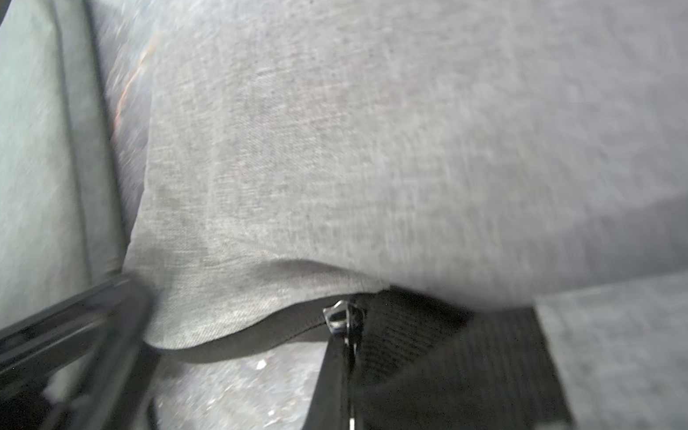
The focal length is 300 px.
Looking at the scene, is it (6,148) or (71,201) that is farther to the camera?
(6,148)

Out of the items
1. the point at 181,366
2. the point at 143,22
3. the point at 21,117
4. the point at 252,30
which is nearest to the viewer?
the point at 252,30

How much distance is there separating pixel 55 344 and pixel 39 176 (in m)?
0.148

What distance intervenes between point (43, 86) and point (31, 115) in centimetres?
2.3

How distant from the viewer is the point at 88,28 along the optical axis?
0.839 feet

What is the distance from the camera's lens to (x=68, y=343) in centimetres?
14.1

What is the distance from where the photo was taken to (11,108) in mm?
251

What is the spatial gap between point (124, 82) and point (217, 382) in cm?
21.8

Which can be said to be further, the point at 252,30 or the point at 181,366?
the point at 181,366

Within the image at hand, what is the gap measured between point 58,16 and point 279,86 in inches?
10.58

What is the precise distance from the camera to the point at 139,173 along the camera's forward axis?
0.217m

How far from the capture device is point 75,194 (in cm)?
21.1

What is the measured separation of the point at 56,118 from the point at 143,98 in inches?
2.67

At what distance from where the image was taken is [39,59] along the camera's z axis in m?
0.234

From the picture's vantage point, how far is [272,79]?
0.110 meters

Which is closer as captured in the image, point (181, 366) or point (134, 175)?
point (181, 366)

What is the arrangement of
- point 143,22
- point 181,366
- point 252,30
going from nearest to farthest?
1. point 252,30
2. point 181,366
3. point 143,22

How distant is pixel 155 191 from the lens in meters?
0.184

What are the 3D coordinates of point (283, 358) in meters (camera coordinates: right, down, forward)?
(-0.029, 0.064, 0.150)

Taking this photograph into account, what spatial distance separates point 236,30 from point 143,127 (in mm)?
136

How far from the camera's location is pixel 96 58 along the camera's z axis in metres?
0.255

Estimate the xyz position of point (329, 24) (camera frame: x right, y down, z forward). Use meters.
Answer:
(-0.005, -0.062, 0.099)

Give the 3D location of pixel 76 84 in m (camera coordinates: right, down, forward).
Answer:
(-0.210, -0.096, 0.235)
